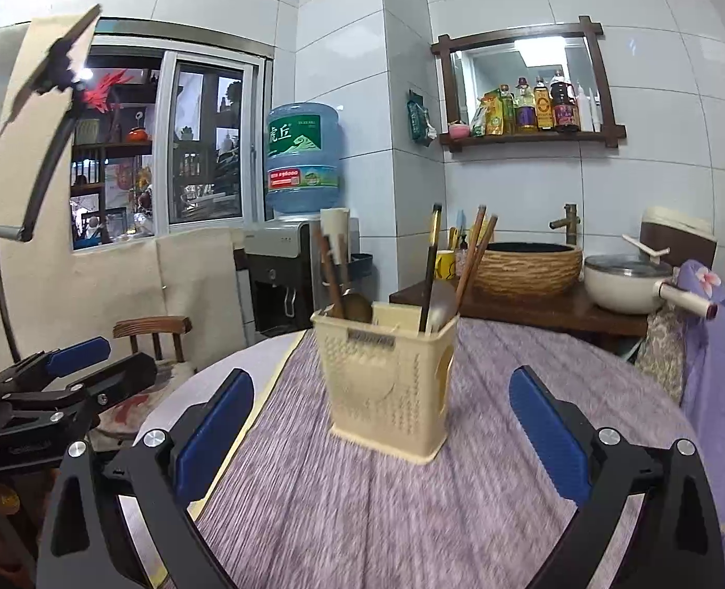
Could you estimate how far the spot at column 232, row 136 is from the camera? 109.4 centimeters
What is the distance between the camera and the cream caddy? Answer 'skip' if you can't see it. 30.1 centimeters
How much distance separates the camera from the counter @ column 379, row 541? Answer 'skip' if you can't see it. 21.1 centimeters
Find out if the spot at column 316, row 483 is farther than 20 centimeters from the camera Yes
